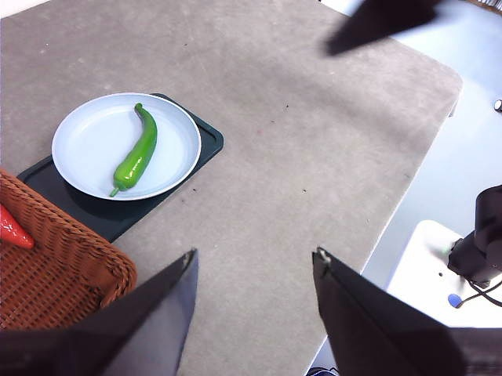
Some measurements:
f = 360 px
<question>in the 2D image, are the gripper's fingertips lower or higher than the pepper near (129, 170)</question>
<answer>lower</answer>
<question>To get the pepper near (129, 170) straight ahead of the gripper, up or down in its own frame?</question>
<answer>down</answer>
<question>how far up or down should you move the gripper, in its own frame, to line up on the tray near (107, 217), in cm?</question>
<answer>12.6 centimetres down</answer>
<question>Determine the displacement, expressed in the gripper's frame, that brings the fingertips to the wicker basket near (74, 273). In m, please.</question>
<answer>0.214 metres to the left, 0.169 metres down, 0.244 metres forward</answer>
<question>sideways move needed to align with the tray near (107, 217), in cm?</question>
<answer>19.4 centimetres to the left</answer>
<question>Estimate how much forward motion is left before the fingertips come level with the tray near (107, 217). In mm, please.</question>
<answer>about 306 millimetres</answer>
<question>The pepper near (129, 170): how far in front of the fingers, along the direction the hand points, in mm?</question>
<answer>about 351 millimetres</answer>
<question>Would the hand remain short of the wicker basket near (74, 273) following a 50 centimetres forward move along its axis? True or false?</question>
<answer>false</answer>
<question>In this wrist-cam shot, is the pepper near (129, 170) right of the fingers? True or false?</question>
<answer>false</answer>
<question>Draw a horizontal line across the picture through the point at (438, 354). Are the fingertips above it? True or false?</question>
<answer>true</answer>
